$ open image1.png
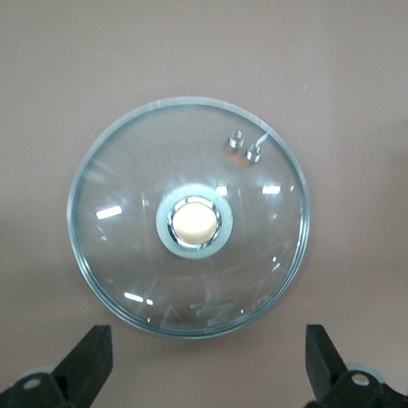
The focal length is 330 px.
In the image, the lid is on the left.
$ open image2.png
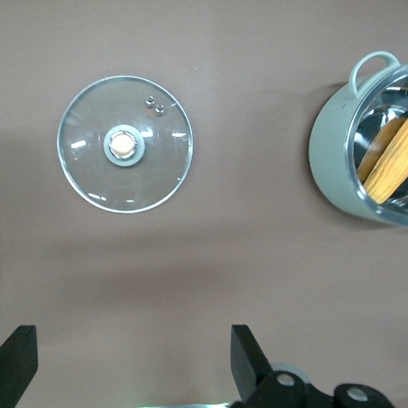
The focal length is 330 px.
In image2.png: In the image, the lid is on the left.
